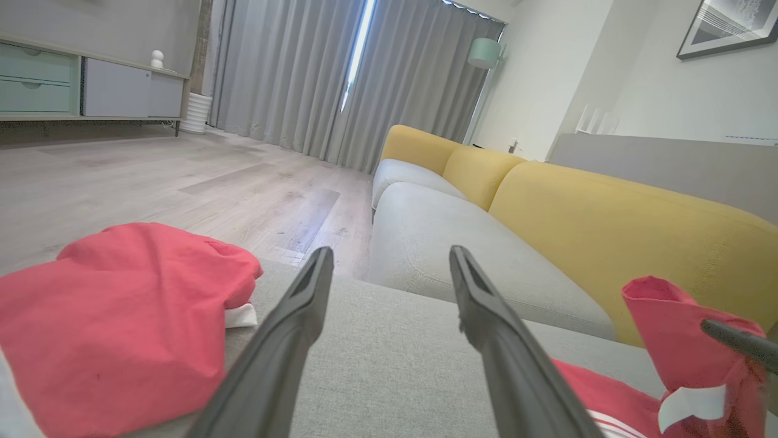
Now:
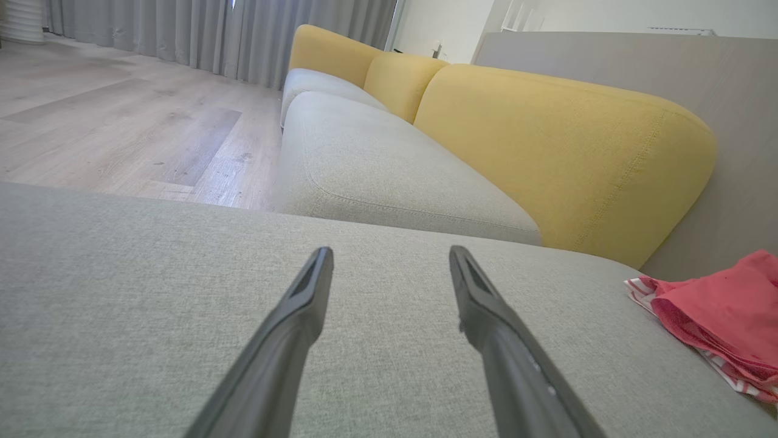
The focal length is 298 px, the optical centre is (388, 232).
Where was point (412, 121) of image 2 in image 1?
[487, 209]
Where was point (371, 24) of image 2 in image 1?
[452, 122]
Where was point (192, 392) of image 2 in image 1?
[382, 384]
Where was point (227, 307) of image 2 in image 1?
[387, 345]
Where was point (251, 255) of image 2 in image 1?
[392, 317]
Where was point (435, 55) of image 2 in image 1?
[511, 149]
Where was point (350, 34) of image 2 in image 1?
[433, 130]
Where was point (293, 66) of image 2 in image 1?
[384, 156]
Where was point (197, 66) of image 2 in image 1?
[308, 153]
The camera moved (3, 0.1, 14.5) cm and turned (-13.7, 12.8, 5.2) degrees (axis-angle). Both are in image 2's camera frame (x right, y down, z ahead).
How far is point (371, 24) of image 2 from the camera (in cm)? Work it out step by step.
Same point in image 1: (452, 122)
Lens distortion: small
With the camera's turn undone = (452, 122) rotated by (13.7, -12.8, -5.2) degrees = (373, 32)
Parallax in y = 32 - 24 = 8 px, too small to triangulate
Depth by eye ~ 300.9 cm
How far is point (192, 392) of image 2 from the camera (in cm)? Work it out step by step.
Same point in image 1: (382, 384)
Lens distortion: small
With the camera's turn undone = (382, 384) rotated by (13.7, -12.8, -5.2) degrees = (327, 308)
Parallax in x = 327 - 192 = 135 px
Pixels from centre = 327 - 388 = -61 px
Depth = (focal length * move right - pixels from centre * move ahead) / parallax = (298 * 3 - (-61) * 14.5) / 135 = (894 - (-884.5)) / 135 = 1778.5 / 135 = 13.2 cm
